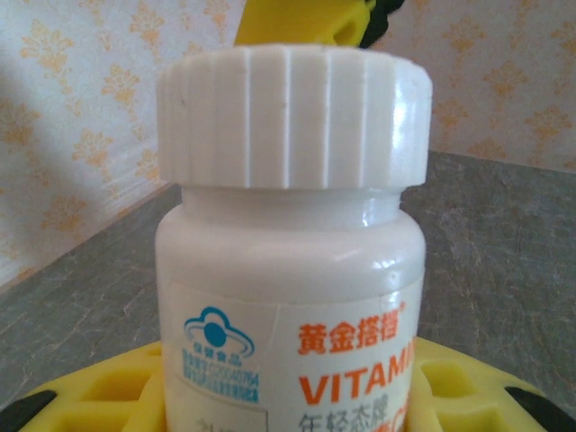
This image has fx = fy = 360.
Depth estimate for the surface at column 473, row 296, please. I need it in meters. About 0.332 m.
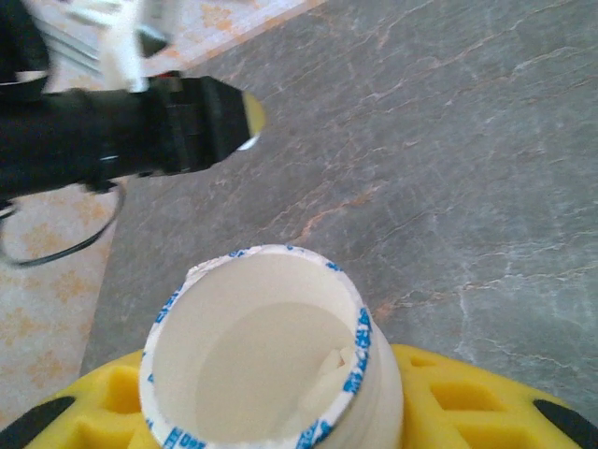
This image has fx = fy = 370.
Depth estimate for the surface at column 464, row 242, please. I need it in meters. About 0.263 m.
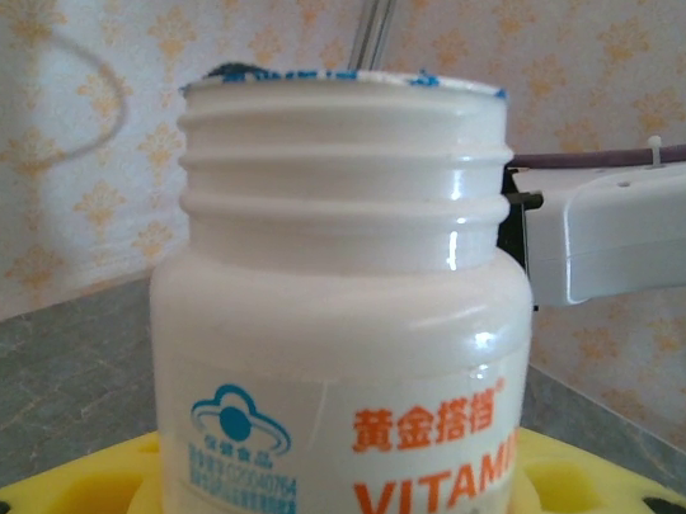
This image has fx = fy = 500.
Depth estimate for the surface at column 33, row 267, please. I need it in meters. About 0.512 m.
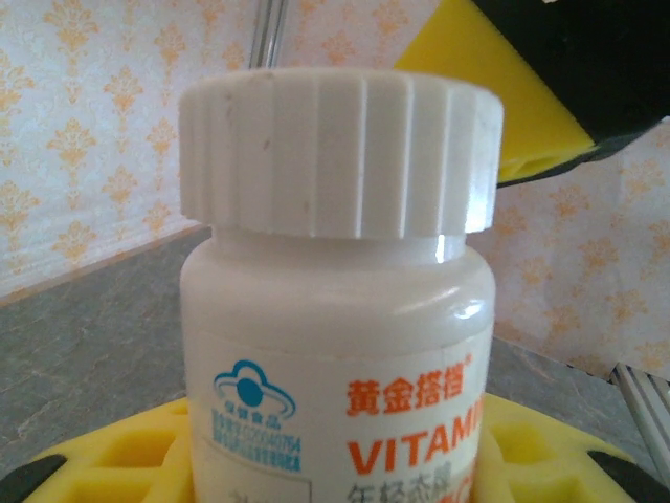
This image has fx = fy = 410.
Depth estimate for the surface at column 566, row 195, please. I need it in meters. About 0.626 m.
